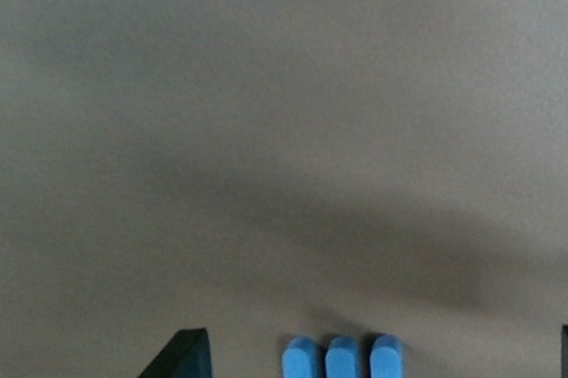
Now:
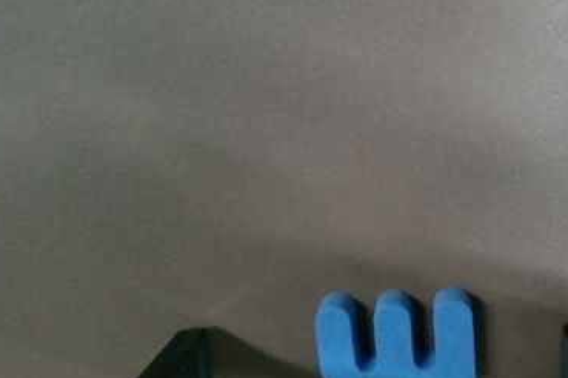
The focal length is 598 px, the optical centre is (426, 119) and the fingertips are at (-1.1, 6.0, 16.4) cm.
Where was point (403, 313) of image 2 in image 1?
[348, 355]
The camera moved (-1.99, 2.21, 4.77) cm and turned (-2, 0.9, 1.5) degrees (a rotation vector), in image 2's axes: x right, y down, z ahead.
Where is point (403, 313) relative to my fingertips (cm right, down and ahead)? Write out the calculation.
Same point in image 1: (348, 355)
Lens distortion: small
Without the rotation = (348, 355) rotated by (2, -0.9, -1.5) degrees = (345, 334)
Parallax in x = 345 - 403 = -58 px
Pixels from centre = 345 - 426 = -81 px
Depth = (focal length * move right - pixels from centre * move ahead) / parallax = (598 * (-1.99) - (-81) * 4.77) / (-58) = (-1190.02 - (-386.37)) / (-58) = -803.65 / (-58) = 13.9 cm
Right of the camera = (x - centre x) * depth / focal length = (403 - 426) * 13.9 / 598 = -0.5 cm
Down from the camera = (y - centre y) * depth / focal length = (313 - 119) * 13.9 / 598 = 4.5 cm
From the fingertips = (right, down, depth) - fingertips = (-0.5, 4.5, 13.9) - (-1.1, 6.0, 16.4) = (0.6, -1.5, -2.5) cm
Would closing now pinch that exact spot? maybe
